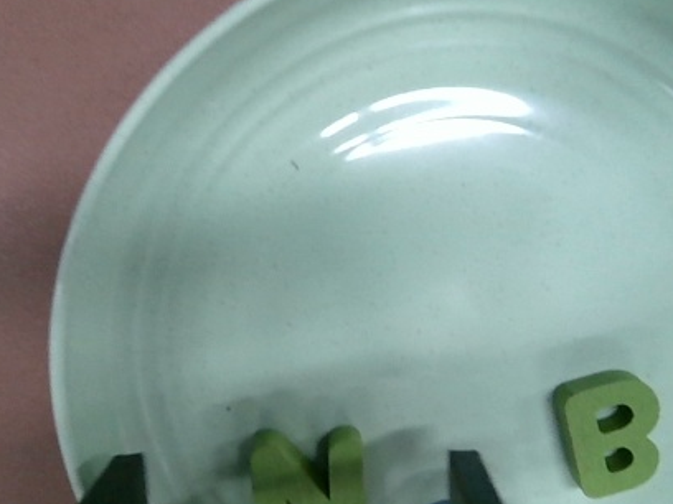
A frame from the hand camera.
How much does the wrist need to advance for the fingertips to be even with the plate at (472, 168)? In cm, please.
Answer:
Approximately 0.6 centimeters
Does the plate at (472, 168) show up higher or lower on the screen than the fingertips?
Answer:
Higher
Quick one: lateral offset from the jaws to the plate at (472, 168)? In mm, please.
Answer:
Right by 45 millimeters
